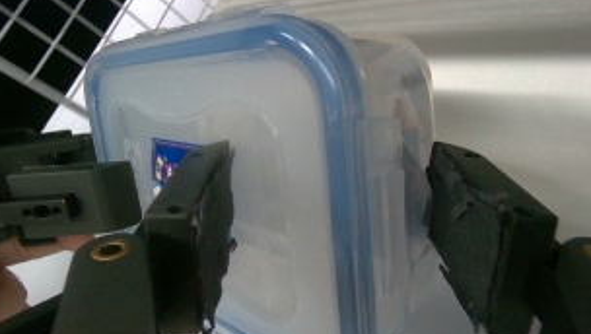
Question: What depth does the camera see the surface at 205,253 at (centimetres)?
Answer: 7.4

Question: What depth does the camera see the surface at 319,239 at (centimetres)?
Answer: 8.3

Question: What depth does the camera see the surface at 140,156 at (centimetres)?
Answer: 15.1

